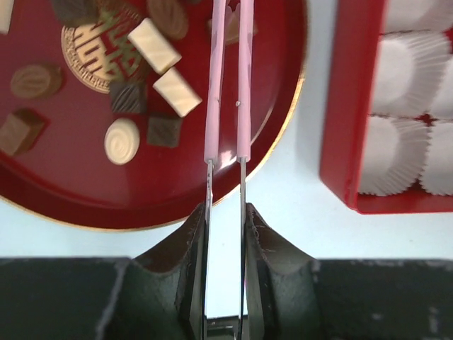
Would tapping the dark red plate at (65, 180) from the left move it closer to the middle of the image?

yes

In which direction, left or right, would the dark red plate at (65, 180) travel across the frame if it were brought toward the middle?

right

